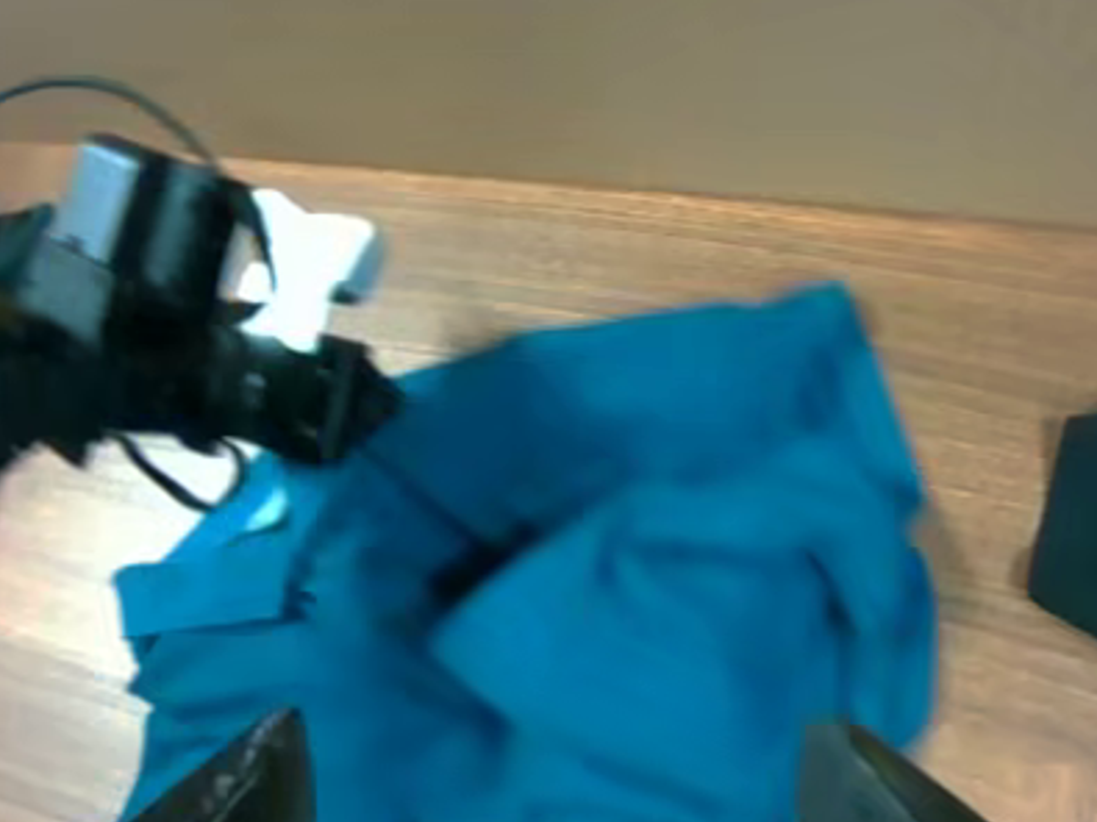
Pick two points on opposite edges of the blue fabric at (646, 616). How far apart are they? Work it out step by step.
True span ≈ 41.9 cm
Edge pixels: (146, 698), (922, 571)
Span in the image = √((922 − 146)² + (698 − 571)²) = 786 px
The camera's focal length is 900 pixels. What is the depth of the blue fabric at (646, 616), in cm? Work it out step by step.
Depth = focal length × true span ÷ span in the image = 900 × 41.9 ÷ 786 = 48.0 cm
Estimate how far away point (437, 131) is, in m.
0.594
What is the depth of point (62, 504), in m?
0.600
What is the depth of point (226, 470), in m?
0.552
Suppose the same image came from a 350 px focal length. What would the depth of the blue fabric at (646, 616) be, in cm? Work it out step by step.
Depth = focal length × true span ÷ span in the image = 350 × 41.9 ÷ 786 = 18.7 cm
